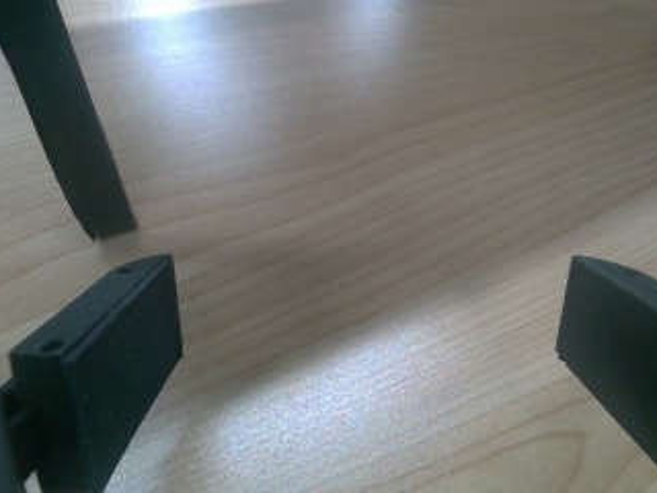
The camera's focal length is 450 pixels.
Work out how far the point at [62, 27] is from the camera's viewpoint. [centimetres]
about 9.8 centimetres
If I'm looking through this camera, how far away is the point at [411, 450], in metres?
about 0.111 metres
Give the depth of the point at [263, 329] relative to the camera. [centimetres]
about 13.0 centimetres
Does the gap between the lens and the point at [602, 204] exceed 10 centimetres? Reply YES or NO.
YES
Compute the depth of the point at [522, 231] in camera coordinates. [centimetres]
about 16.3 centimetres
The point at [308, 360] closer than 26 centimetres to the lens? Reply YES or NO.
YES
